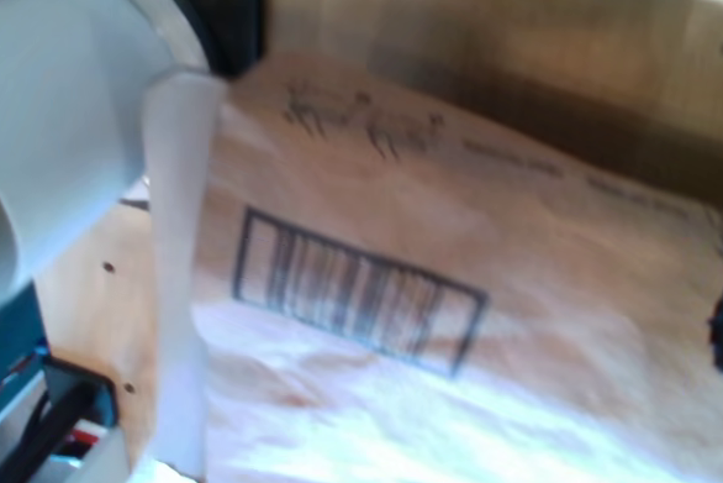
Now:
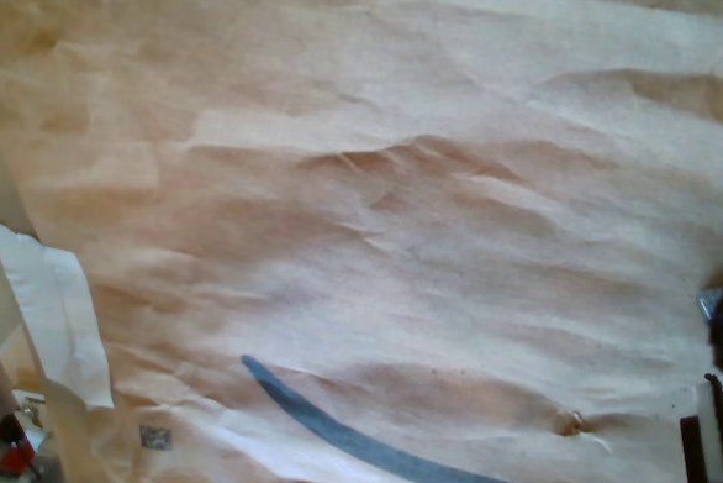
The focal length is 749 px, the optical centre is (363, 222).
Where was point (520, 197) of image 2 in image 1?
out of view
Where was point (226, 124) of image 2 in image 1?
[435, 479]
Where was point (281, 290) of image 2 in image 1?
out of view
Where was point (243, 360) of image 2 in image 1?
out of view
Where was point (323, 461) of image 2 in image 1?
out of view
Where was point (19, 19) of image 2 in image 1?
[278, 384]
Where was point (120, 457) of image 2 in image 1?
out of view
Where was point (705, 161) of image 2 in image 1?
out of view
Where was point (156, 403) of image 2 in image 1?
out of view
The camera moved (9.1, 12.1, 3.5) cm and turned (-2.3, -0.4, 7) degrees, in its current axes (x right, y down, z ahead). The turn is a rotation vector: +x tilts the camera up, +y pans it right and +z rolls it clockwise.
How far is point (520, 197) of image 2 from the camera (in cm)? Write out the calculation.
Match in image 1: out of view, so can't triangulate
Depth ≈ 26.7 cm
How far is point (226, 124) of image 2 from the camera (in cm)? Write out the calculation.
Match in image 1: (435, 479)
Lens distortion: small
Corrected for the turn = (435, 479) rotated by (2.3, 0.4, -7) degrees = (468, 435)
Disparity in y = 435 − 124 = 311 px
Pixels from centre = 435 − 222 = 213 px
Depth = (focal length × move down − pixels from centre × move ahead) / disparity = (749 × 12.1 − 213 × 3.5) / 311 = (9062.9 − 745.5) / 311 = 8317.4 / 311 = 26.7 cm
